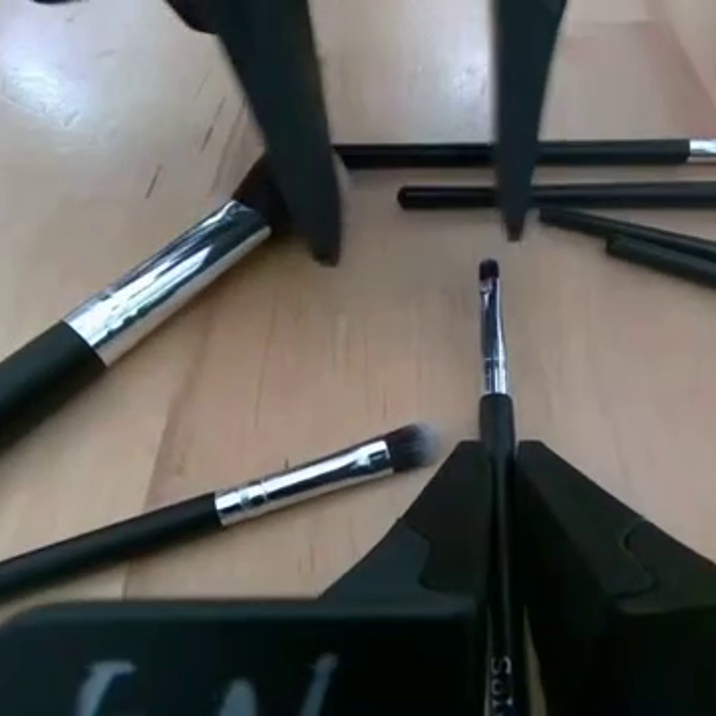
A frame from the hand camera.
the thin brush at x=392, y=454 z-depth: 11.4 cm
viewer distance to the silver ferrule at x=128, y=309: 12.9 cm
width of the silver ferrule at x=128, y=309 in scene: 1.2 cm
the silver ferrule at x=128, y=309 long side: 4.4 cm
